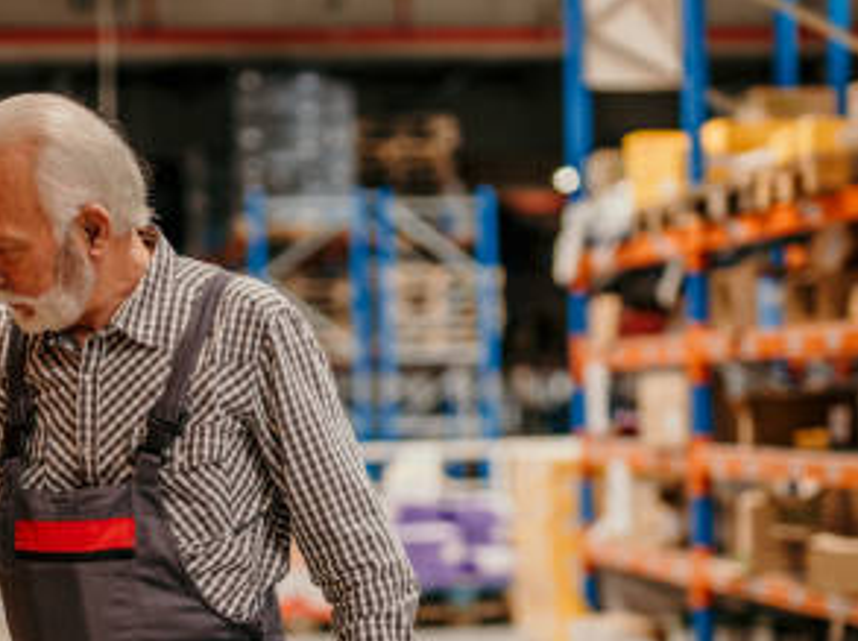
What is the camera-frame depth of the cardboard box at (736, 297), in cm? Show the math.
Opposite edges: (743, 259), (743, 328)
Actual size across the view ≈ 32.5 cm
Size in pixels = 328 - 259 = 69 px
Focal length ≈ 1830 px
Depth = focal length × actual size / size in pixels = 1830 × 32.5 / 69 = 862.0 cm
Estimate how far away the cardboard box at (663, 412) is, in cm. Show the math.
Opposite edges: (663, 370), (663, 445)
Actual size across the view ≈ 37.8 cm
Size in pixels = 445 - 370 = 75 px
Depth = focal length × actual size / size in pixels = 1830 × 37.8 / 75 = 922.3 cm
